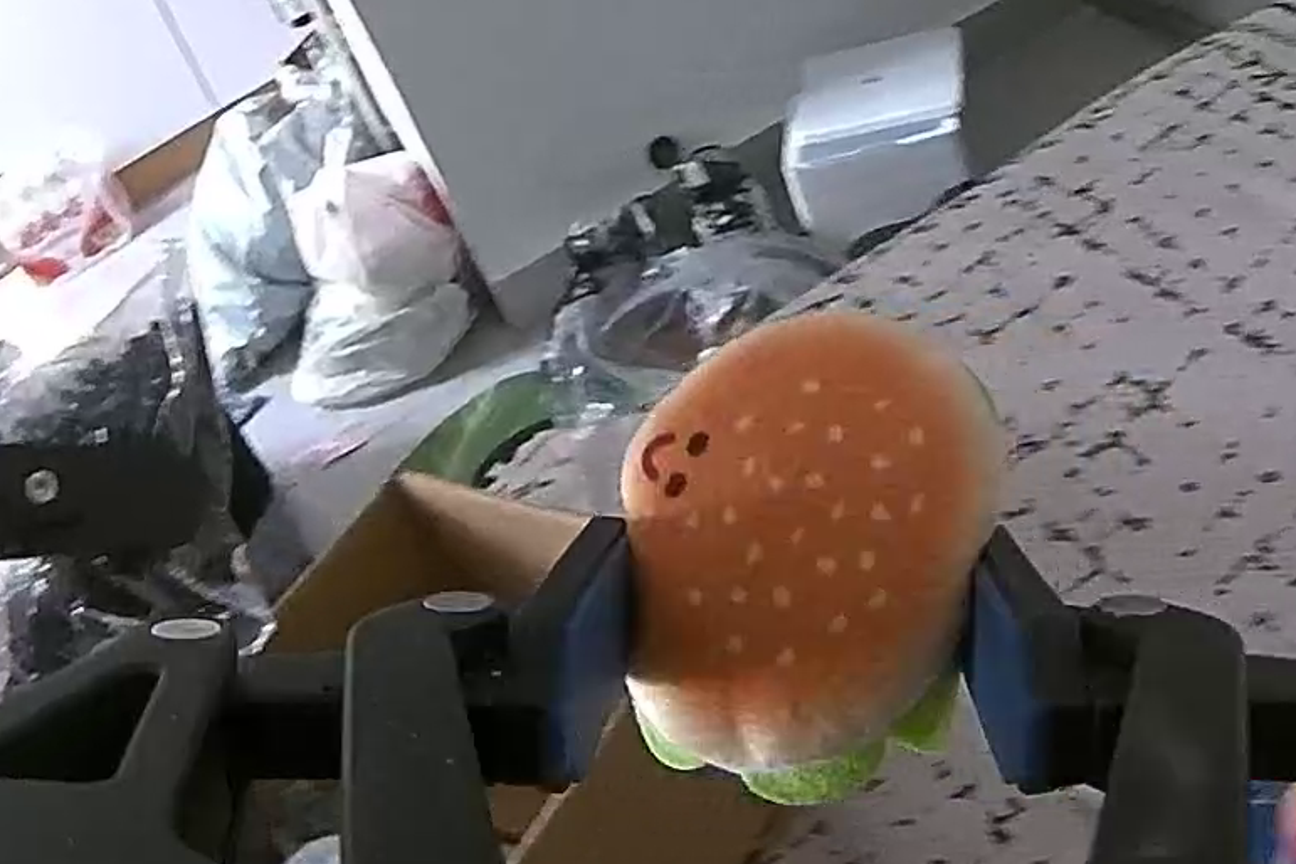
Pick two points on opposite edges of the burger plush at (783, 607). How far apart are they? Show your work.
Actual size ≈ 5.2 cm
Edges: (744, 780), (850, 314)
Size in pixels = √((850 - 744)² + (780 - 314)²) = 478 px
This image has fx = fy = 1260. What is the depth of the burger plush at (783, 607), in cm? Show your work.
Depth = focal length · actual size / size in pixels = 1260 · 5.2 / 478 = 13.7 cm
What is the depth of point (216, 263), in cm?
154.5
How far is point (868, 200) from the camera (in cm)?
135.2
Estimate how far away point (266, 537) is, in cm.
127.9
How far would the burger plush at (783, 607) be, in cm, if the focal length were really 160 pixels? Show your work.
Depth = focal length · actual size / size in pixels = 160 · 5.2 / 478 = 1.7 cm
